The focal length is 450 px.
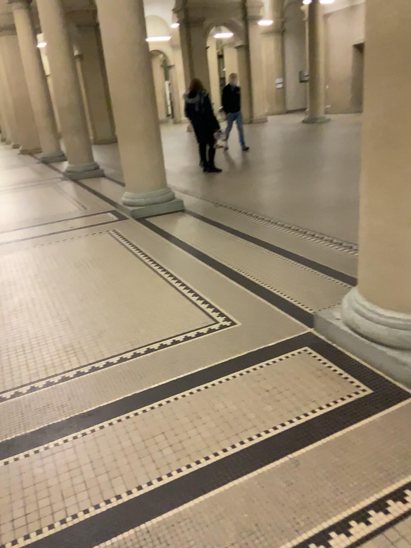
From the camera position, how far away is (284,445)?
1814 mm

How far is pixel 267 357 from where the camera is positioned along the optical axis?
2.42 metres

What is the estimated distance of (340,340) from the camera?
2420 mm

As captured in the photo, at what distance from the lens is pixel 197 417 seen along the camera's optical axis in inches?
79.4

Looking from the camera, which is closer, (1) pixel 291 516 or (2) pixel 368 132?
(1) pixel 291 516

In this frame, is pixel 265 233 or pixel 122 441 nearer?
pixel 122 441

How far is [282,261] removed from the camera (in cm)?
374

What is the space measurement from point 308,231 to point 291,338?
2.06 m

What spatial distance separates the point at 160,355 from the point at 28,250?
2.77 meters

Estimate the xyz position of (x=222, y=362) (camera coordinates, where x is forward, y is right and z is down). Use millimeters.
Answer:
(2426, 97, 502)

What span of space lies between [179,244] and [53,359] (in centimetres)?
206

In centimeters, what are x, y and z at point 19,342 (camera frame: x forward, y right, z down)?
(285, -116, 47)

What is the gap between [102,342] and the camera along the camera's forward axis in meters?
2.76

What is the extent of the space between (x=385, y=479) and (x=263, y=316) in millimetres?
1354

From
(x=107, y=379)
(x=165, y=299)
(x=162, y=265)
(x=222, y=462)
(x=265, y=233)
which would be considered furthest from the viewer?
(x=265, y=233)

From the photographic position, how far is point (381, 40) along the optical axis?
6.11 feet

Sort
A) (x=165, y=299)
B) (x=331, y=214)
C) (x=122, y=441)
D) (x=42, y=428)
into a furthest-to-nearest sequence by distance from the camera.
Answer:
1. (x=331, y=214)
2. (x=165, y=299)
3. (x=42, y=428)
4. (x=122, y=441)

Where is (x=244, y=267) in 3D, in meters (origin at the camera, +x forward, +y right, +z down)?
(3.68, 0.32, 0.00)

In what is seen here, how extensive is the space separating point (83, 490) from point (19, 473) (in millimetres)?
307

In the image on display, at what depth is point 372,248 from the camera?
7.07 feet

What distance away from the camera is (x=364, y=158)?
6.67ft

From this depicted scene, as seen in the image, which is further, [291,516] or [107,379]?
[107,379]

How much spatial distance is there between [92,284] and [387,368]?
2.37m
